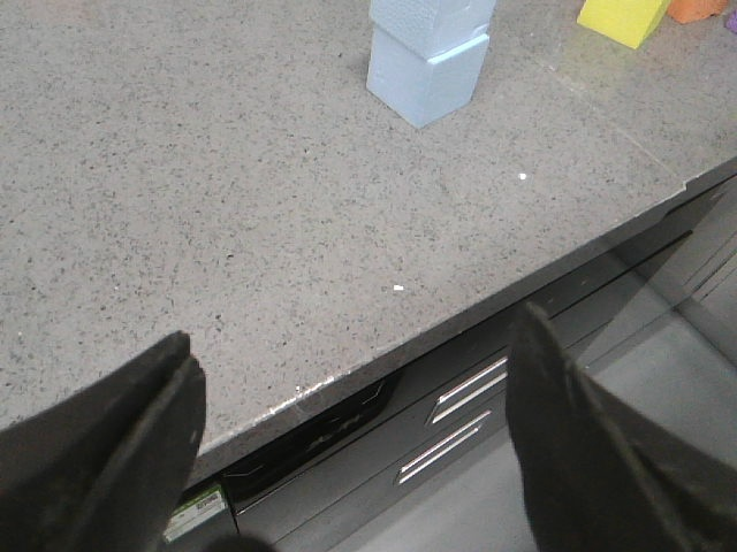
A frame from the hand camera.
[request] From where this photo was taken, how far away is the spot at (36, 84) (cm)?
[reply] I'd estimate 40.7 cm.
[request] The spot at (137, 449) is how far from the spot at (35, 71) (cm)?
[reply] roughly 42.3 cm
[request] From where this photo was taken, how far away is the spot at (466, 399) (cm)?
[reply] Approximately 61.8 cm.
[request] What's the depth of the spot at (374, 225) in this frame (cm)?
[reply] Roughly 36.3 cm.
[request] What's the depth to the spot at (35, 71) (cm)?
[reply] Maybe 41.5 cm.
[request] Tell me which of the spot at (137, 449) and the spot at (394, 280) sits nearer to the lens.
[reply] The spot at (137, 449) is the nearer one.
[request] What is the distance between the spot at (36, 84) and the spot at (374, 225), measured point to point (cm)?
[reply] I'd say 26.6 cm.
